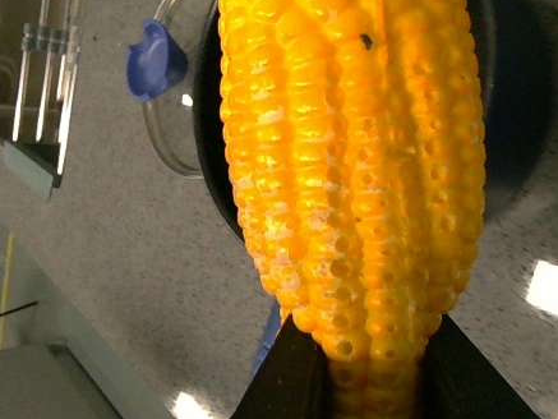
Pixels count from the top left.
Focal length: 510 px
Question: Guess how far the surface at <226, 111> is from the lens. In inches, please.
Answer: Looks like 3.5 in.

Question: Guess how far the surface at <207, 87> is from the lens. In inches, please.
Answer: Looks like 10.8 in.

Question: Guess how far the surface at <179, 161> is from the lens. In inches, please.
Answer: Looks like 17.1 in.

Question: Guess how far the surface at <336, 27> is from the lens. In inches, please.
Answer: Looks like 3.0 in.

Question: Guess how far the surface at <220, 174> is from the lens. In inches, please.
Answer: Looks like 10.5 in.

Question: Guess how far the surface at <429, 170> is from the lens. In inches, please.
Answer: Looks like 3.1 in.

